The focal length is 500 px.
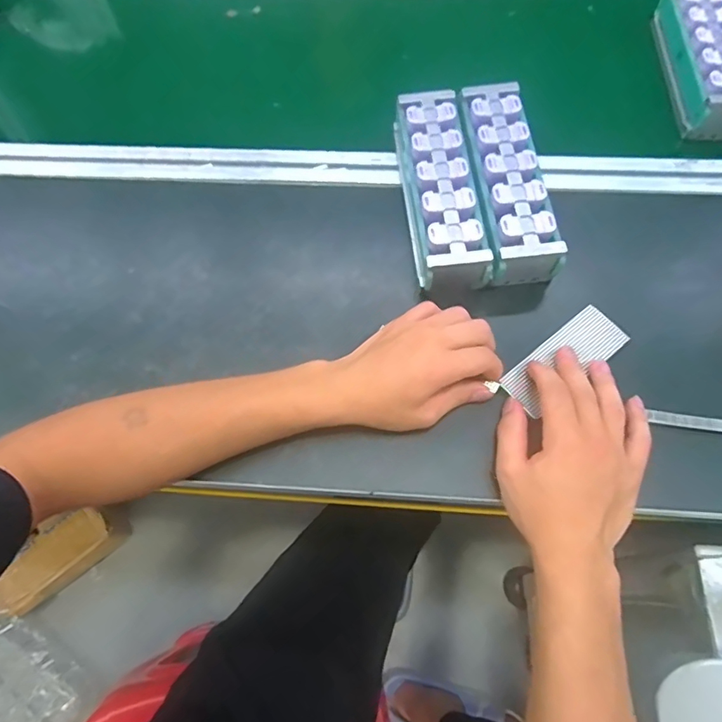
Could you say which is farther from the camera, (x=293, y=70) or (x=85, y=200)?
(x=293, y=70)

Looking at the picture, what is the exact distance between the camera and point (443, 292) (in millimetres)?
439

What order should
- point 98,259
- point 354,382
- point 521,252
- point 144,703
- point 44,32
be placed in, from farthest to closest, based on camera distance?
point 44,32 > point 144,703 > point 98,259 > point 521,252 > point 354,382

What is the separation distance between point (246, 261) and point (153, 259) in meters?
0.086

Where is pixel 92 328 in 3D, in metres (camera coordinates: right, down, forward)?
(-0.235, -0.028, 0.436)

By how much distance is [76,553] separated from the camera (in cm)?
95.0

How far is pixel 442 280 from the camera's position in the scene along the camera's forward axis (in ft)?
1.378

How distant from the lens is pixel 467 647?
0.916 meters

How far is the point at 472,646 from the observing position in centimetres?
91.4

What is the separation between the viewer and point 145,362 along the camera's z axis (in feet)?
1.414

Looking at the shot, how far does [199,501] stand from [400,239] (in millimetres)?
842

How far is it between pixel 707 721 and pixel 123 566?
3.371 feet

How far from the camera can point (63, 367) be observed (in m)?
0.429

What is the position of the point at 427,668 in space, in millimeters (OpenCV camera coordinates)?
(125, 574, 925)

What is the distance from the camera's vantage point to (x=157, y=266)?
45.9 centimetres

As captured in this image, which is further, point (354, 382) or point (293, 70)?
point (293, 70)

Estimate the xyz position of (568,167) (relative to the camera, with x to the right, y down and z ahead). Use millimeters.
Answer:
(202, -189, 497)

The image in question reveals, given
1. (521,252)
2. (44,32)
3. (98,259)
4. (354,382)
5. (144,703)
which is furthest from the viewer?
(44,32)

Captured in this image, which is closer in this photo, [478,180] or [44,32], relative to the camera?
[478,180]

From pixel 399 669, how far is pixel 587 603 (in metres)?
0.771

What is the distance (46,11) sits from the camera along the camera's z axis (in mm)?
714

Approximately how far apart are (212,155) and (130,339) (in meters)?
0.215

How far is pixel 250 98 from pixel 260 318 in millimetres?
655
